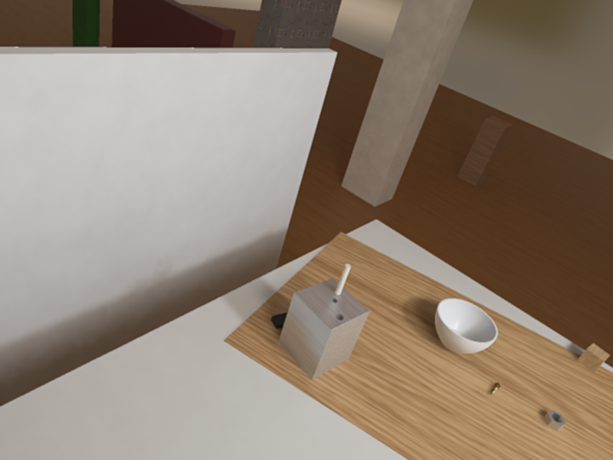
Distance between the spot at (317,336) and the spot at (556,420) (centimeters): 31.8
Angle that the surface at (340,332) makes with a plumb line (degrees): 0
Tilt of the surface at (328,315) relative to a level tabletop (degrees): 0
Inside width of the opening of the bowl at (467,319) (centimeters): 7.8
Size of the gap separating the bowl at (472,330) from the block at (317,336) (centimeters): 12.8
